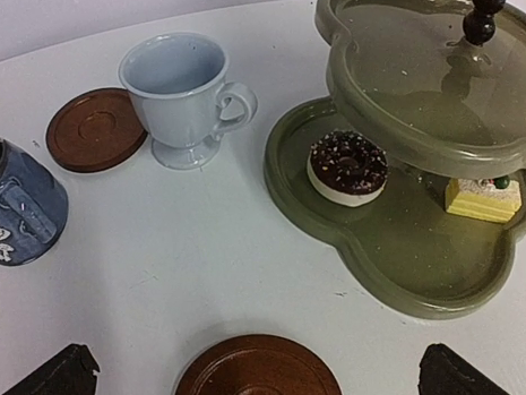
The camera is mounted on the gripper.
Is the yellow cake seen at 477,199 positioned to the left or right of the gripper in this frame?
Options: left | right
right
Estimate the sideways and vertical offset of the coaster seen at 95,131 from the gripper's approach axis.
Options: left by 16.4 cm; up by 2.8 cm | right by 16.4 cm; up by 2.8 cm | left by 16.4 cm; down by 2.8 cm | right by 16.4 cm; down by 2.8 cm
left by 16.4 cm; down by 2.8 cm
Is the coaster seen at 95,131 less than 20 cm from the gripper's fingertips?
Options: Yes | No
No
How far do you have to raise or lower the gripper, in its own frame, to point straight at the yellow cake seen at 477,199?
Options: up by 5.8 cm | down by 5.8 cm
down by 5.8 cm
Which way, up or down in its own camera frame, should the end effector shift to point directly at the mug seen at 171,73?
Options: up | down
up
